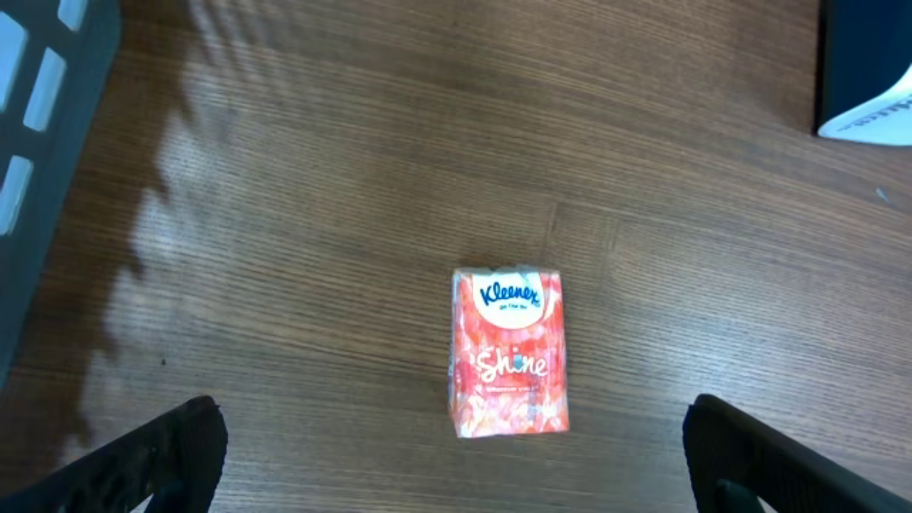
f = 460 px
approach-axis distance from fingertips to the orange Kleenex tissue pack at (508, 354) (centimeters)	9.6
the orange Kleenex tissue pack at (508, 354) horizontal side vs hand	right
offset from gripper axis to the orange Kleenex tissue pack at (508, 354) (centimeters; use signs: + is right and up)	2.3, -5.7
